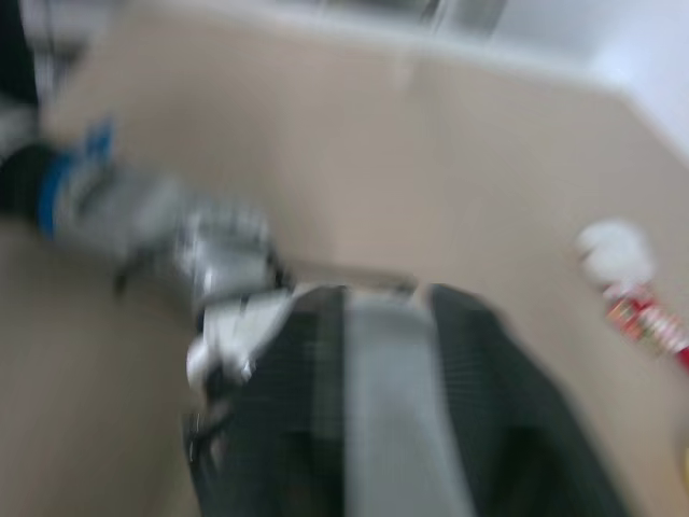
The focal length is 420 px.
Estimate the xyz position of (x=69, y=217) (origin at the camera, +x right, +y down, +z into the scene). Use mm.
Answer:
(-164, -25, 250)

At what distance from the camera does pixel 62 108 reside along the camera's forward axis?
0.38 m

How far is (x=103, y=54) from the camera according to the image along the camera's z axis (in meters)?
0.44

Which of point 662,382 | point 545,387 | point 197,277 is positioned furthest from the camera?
point 662,382

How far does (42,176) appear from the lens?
24.9cm

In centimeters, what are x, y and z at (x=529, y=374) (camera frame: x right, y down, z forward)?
(2.9, 1.8, 6.6)

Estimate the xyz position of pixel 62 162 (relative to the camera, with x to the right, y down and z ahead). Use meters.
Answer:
(-0.171, -0.059, 0.255)

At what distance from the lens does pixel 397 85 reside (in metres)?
0.53

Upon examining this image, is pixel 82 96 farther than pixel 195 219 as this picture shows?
Yes

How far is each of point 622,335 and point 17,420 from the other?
16.41 inches

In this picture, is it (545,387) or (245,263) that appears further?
(245,263)

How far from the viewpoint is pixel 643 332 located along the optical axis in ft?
1.14

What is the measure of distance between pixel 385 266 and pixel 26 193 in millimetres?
242

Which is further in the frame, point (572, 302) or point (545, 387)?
point (572, 302)

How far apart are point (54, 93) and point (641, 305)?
0.56 m

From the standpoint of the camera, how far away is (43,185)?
247 mm

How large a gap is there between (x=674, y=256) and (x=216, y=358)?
17.77 inches

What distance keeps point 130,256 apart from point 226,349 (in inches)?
3.90

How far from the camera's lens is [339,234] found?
0.35 m

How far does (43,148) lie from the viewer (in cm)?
25.6

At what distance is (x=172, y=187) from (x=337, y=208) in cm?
13.9

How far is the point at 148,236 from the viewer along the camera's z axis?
0.26 metres

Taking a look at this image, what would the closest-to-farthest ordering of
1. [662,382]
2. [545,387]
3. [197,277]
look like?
1. [545,387]
2. [197,277]
3. [662,382]
